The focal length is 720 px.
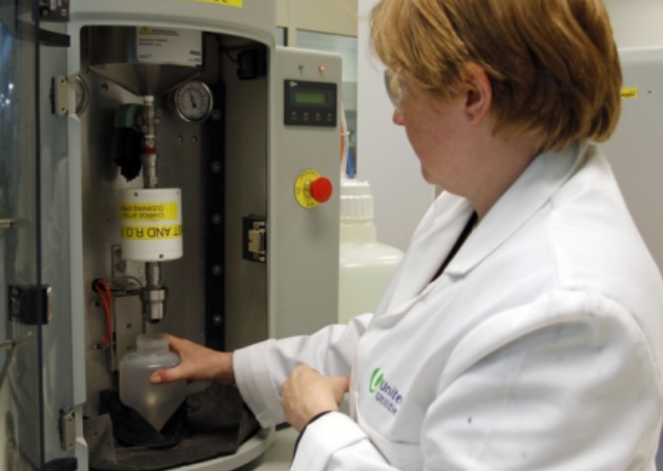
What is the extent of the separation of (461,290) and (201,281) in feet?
1.93

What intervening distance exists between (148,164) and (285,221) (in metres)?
0.26

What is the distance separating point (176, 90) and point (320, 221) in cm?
33

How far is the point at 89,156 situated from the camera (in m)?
1.07

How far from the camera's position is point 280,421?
43.8 inches

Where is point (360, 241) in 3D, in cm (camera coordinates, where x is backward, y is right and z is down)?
(-155, 6, 1)

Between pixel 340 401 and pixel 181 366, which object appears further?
pixel 181 366

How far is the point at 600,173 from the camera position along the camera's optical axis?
2.55ft

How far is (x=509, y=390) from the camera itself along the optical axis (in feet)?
2.13

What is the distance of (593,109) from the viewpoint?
0.76 metres

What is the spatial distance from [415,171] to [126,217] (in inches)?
39.4

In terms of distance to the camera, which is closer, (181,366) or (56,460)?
(56,460)

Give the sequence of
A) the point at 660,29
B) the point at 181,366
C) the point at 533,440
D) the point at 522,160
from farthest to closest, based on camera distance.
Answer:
the point at 660,29 → the point at 181,366 → the point at 522,160 → the point at 533,440

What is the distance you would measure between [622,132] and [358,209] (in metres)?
0.79

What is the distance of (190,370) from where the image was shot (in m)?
1.09

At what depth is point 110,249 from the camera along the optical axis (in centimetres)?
110

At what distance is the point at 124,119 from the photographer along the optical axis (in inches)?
42.0

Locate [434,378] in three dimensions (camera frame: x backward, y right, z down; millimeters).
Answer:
(-739, 104, 146)

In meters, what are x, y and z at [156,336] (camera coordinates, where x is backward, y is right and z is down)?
(-1.09, -0.27, 0.15)

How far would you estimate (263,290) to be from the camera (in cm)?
115

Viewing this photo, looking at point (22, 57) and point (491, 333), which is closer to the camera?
point (491, 333)

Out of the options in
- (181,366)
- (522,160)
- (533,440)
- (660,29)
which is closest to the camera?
(533,440)

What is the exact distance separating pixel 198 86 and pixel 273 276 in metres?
0.33
